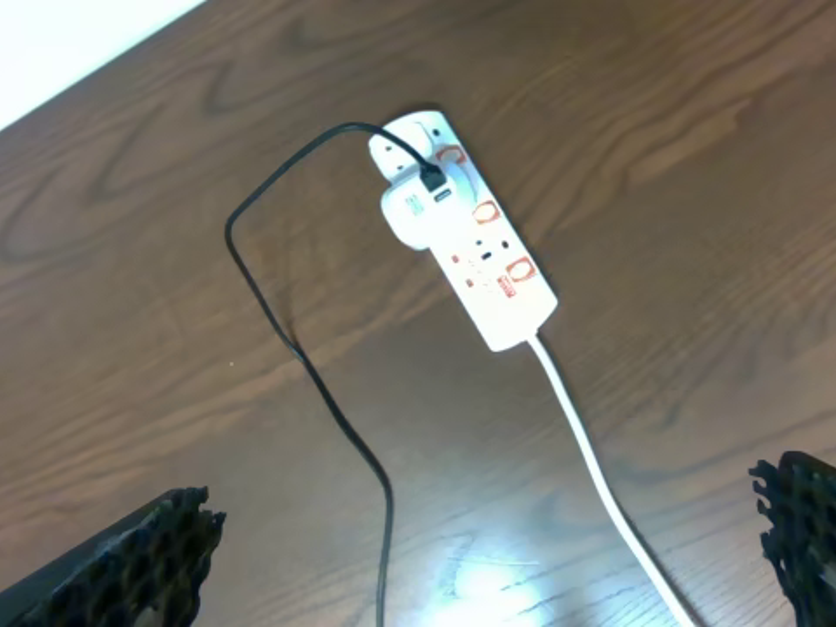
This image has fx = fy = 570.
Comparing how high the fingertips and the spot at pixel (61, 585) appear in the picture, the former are higher.
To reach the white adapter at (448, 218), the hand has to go left.
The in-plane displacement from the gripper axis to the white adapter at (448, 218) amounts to 1.5 cm to the left and 4.1 cm down.
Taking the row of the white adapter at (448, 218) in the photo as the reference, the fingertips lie below it.
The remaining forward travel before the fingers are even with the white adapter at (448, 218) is 33.9 cm.
